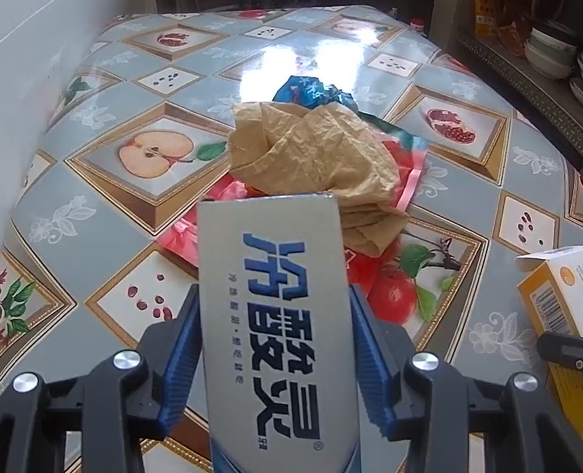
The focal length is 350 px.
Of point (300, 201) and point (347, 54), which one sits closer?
point (300, 201)

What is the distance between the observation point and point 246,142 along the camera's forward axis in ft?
0.69

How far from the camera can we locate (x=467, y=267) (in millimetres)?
228

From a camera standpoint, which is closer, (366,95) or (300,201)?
(300,201)

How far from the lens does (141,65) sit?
39.2 centimetres

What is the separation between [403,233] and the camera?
24.6 cm

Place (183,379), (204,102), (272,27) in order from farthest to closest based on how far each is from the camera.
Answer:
1. (272,27)
2. (204,102)
3. (183,379)

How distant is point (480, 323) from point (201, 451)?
18.3 cm

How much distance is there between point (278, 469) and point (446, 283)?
0.17m

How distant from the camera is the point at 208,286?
10.3cm

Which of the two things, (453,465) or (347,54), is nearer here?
(453,465)

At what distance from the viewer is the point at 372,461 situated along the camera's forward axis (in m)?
0.15

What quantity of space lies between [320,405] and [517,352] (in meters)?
0.17

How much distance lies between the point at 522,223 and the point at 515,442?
0.844ft

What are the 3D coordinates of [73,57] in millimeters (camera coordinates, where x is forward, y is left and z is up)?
(408, 331, 268)

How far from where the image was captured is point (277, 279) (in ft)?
0.34

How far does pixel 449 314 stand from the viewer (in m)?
0.21

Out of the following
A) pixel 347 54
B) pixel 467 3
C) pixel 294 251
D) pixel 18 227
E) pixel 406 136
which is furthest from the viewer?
pixel 467 3

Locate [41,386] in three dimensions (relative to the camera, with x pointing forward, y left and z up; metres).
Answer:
(0.060, 0.056, -0.036)

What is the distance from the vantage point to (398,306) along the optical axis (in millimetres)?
210

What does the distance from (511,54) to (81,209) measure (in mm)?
1124

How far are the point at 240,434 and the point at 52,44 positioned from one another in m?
0.50

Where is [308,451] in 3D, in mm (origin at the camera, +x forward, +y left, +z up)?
(89, -6, -63)
